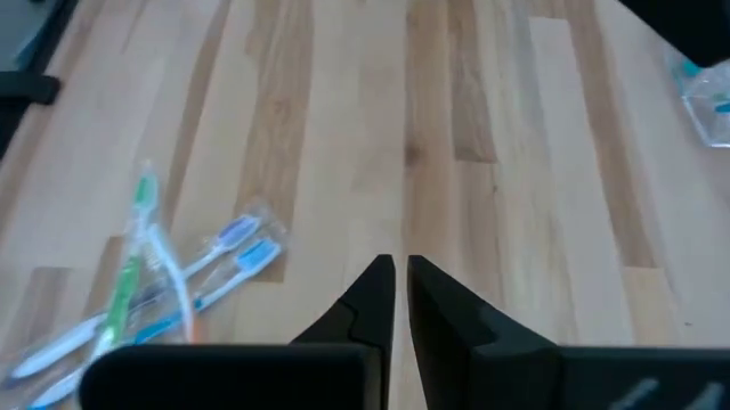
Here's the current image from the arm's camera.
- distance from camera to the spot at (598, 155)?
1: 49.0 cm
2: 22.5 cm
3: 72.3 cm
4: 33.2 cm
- 4
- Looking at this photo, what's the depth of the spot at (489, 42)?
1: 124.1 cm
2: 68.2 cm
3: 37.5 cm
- 3
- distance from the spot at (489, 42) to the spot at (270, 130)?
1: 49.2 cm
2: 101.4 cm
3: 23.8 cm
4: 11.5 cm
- 3
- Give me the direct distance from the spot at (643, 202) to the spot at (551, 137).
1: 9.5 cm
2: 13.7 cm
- 1
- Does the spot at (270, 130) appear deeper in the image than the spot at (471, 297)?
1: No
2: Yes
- 2
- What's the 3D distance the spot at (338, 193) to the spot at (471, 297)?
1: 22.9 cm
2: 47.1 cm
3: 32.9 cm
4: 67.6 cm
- 1
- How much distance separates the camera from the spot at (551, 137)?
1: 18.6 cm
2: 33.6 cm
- 2
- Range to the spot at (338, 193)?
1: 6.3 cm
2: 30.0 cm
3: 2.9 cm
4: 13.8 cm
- 2
